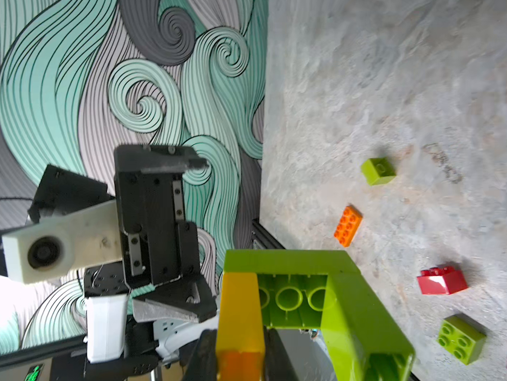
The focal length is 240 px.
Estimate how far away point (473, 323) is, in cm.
26.9
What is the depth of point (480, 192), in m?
0.249
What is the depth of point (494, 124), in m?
0.233
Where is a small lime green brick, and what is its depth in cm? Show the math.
Location: (460, 339)
Edge pixels: (451, 353), (470, 325)
Size in pixels = √((470 - 451)² + (353 - 325)²) = 34 px
Physical size ≈ 3.7 cm
Depth = focal length × physical size / size in pixels = 240 × 3.7 / 34 = 26.1 cm
